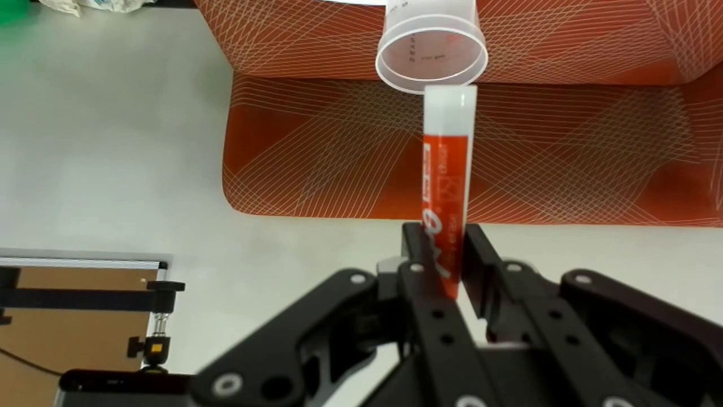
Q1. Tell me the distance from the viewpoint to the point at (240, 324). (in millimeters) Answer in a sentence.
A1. Along the camera's viewing axis, the point at (240, 324) is 1106 millimetres out.

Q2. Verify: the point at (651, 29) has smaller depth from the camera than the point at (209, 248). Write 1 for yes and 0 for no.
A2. 1

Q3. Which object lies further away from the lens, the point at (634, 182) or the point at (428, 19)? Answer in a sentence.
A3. Checking the point at (634, 182) against the point at (428, 19), the farther from the camera turns out to be the point at (634, 182).

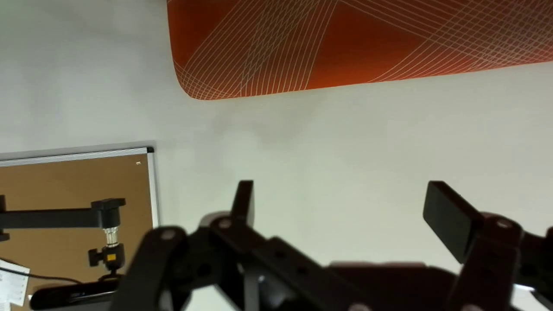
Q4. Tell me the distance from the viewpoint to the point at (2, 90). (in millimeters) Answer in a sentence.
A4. Along the camera's viewing axis, the point at (2, 90) is 1124 millimetres out.

